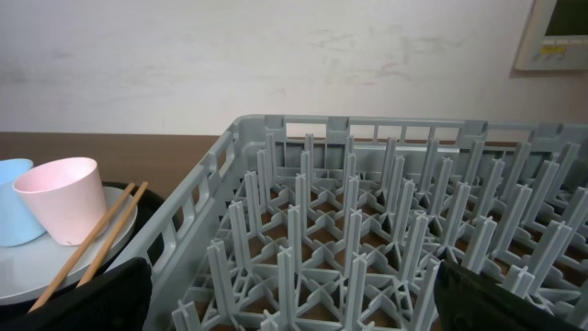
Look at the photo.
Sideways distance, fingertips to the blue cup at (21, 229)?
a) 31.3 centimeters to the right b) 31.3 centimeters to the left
b
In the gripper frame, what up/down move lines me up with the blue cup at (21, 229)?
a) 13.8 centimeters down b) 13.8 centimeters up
a
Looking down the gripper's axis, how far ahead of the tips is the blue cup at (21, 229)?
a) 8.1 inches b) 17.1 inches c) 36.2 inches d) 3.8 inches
a
